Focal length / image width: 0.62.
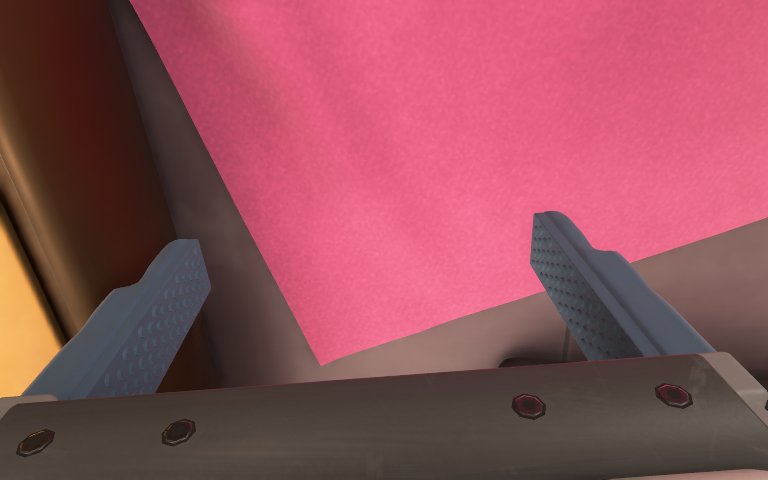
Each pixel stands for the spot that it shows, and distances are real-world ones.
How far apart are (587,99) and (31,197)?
0.19m

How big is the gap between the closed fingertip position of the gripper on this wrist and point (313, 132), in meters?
0.06

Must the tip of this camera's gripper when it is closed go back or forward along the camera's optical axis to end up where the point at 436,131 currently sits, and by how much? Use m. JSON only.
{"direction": "forward", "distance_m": 0.032}

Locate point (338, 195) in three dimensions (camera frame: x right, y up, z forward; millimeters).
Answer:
(-19, 19, 204)

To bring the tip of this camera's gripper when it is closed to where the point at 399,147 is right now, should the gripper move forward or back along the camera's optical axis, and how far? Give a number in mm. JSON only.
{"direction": "forward", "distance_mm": 34}

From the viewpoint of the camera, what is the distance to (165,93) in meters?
0.19

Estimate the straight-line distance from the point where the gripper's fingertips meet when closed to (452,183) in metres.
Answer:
0.06

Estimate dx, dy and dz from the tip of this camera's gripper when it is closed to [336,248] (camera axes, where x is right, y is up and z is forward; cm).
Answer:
(-1.6, 0.0, 5.5)

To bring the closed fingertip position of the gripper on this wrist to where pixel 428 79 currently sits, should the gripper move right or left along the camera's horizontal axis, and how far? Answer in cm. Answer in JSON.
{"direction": "right", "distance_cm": 2.3}

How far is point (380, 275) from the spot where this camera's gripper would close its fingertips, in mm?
63

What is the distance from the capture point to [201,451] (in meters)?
0.07

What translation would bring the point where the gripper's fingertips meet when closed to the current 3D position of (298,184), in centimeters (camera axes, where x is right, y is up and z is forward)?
(-3.1, 2.7, 4.0)

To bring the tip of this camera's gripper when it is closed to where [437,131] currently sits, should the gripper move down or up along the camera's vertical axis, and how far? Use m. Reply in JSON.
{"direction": "up", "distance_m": 0.048}

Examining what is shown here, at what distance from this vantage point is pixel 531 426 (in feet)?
0.21

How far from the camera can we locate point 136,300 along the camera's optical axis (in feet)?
0.41

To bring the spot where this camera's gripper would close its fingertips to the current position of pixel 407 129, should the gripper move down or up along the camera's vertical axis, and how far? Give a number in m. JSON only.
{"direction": "up", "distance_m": 0.049}

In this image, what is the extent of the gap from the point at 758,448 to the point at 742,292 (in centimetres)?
21.9

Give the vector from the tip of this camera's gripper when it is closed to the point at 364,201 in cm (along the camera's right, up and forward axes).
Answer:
(-0.3, 2.0, 4.1)

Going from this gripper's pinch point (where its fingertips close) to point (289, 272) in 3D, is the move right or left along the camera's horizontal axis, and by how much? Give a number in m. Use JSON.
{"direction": "left", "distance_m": 0.038}

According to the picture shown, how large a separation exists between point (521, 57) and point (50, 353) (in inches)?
9.47
